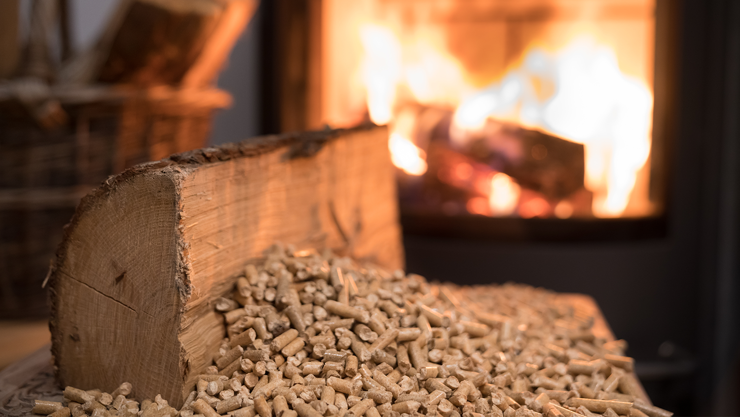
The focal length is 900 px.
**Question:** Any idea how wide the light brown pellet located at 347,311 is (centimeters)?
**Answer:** Roughly 0.6 cm.

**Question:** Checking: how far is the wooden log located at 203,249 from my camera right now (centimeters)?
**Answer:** Roughly 42.0 cm.

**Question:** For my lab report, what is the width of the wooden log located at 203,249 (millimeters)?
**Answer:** Roughly 87 mm.

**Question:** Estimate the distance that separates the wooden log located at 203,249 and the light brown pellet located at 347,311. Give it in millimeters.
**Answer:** Roughly 76 mm.

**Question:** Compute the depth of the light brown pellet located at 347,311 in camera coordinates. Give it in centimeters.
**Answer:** Roughly 44.1 cm.

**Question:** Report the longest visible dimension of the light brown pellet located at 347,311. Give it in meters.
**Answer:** Roughly 0.023 m.

